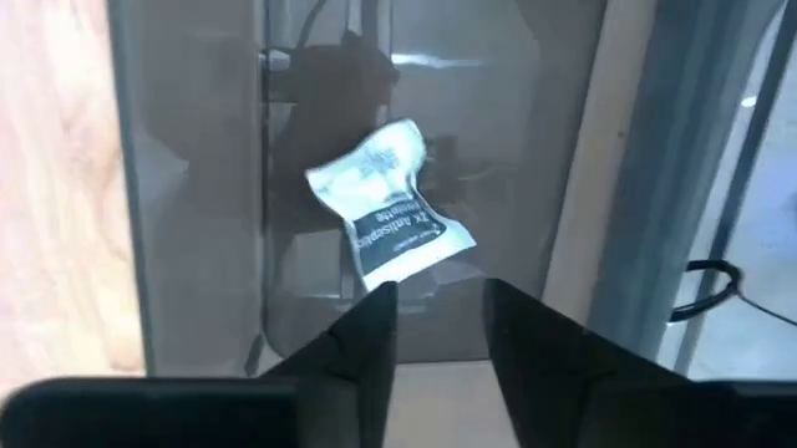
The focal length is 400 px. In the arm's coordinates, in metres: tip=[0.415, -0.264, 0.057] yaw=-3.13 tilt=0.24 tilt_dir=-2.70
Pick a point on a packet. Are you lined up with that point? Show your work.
Packet: at (389, 223)
Going straight down, the gripper lands at: (409, 255)
Gap right in the image ≈ -0.007 m
Gap up in the image ≈ 0.011 m
Image right, in the arm's axes = (cos(yaw), sin(yaw)) = (cos(-3.13), sin(-3.13)) = (-1.000, -0.012)
Image up, in the arm's axes = (-sin(yaw), cos(yaw)) = (0.012, -1.000)
Move = gap right * image right + gap up * image up = -0.007 * (-1.000, -0.012) + 0.011 * (0.012, -1.000) = (0.007, -0.011) m
New position = tip + move = (0.415, -0.264) + (0.007, -0.011) = (0.422, -0.275) m
Distance to move = sqrt(0.007^2 + (-0.011)^2) = 0.013 m
Lined up (within 0.02 m)? 0.013 < 0.02, so yes
